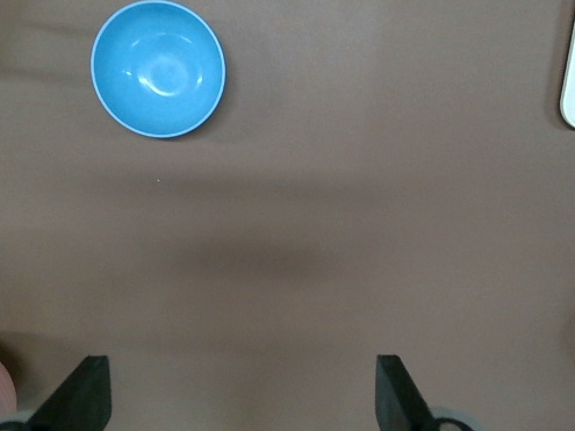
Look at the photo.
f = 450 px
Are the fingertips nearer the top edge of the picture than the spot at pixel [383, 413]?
yes
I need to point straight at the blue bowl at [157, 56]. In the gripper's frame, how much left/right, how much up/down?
left 12 cm, then up 18 cm
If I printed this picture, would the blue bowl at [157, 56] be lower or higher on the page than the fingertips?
higher
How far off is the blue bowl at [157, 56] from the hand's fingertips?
41 cm
